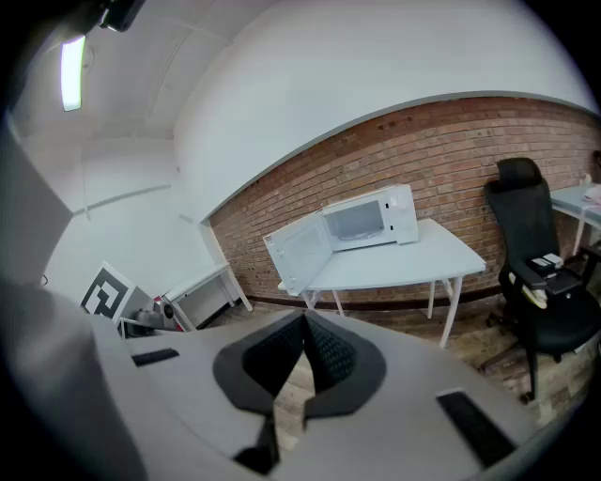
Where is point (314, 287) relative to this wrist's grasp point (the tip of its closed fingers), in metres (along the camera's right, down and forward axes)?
(0.054, 0.145, 0.442)

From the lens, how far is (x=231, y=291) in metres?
2.17

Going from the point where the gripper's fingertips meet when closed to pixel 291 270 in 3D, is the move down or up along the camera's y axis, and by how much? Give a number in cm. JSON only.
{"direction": "down", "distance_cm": 6.2}

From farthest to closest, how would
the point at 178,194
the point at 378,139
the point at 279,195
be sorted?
the point at 178,194, the point at 279,195, the point at 378,139

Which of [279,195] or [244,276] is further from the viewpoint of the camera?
[244,276]

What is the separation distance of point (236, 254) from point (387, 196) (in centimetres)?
201.1

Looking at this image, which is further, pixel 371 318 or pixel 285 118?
pixel 371 318

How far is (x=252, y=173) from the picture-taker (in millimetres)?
1137

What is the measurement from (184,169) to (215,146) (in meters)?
1.00

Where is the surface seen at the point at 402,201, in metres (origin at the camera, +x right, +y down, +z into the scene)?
(0.423, -0.157, 0.519)

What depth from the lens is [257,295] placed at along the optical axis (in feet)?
7.05

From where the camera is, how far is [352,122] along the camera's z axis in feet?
2.27

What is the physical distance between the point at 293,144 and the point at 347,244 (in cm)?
76.6

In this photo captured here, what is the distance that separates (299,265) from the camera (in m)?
0.54

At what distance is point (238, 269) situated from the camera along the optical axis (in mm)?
2119

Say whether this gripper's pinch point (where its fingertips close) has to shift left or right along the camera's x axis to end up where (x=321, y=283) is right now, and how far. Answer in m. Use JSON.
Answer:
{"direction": "right", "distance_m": 0.085}

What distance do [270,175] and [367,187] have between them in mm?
833

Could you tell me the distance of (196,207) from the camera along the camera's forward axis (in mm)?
1836

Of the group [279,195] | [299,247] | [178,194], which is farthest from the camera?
[178,194]

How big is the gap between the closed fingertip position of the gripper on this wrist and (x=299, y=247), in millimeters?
454

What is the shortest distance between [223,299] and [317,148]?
8.288 ft

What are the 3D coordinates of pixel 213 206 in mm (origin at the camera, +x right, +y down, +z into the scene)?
(-1111, -406, 1588)

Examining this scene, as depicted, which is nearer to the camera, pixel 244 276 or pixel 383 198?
pixel 383 198

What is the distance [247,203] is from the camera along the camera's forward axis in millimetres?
1486

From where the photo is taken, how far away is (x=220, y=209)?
179.0 cm

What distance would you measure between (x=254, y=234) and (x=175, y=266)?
4.583ft

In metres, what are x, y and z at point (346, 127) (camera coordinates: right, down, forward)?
(0.282, -0.704, 0.741)
